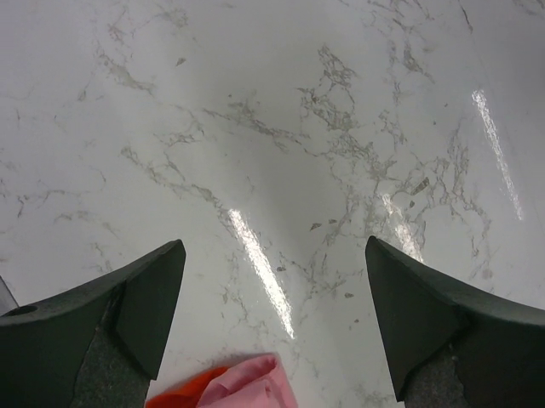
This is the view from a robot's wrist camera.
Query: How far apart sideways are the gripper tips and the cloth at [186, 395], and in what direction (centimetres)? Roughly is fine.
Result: It comes to 10 cm to the left.
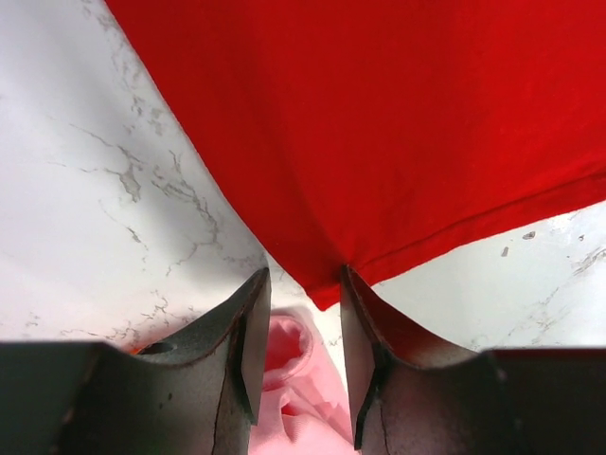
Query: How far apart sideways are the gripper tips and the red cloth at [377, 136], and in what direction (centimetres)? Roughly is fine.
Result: It comes to 2 cm to the right.
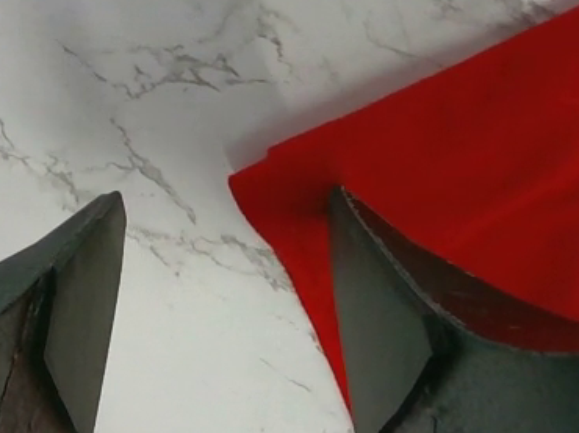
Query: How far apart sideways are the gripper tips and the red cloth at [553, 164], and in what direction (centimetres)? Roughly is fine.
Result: It comes to 8 cm to the right.
